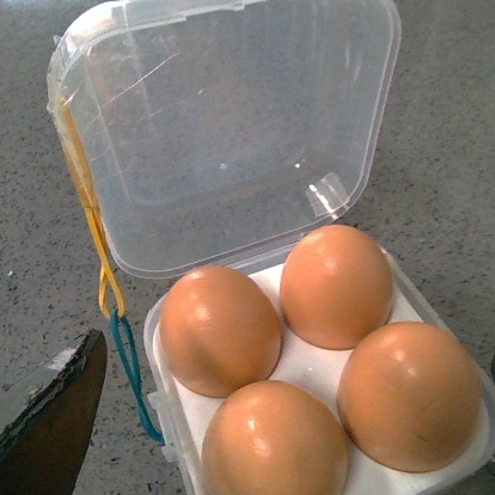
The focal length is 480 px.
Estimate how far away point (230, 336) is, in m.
0.15
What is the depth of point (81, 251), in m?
0.26
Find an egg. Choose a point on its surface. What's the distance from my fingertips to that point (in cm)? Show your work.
Where the fingertips would meet: at (291, 348), depth ≈ 10.0 cm
Egg: at (275, 445), depth ≈ 12.2 cm
Ahead = object depth - fingertip depth = 12.2 - 10.0 = 2.2 cm
Right of the fingertips ≈ -0.2 cm
Down from the fingertips ≈ 3.0 cm
Straight-line distance = √(ahead² + right² + down²) = √(2.2² + (-0.2)² + 3.0²) = 3.7 cm
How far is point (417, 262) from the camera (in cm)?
24.5
